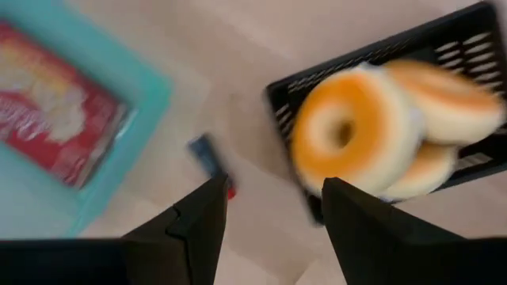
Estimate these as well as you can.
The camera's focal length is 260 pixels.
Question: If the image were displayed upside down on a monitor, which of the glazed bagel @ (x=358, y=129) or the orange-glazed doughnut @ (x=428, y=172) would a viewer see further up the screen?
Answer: the orange-glazed doughnut

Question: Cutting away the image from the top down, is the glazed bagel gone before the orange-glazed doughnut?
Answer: yes

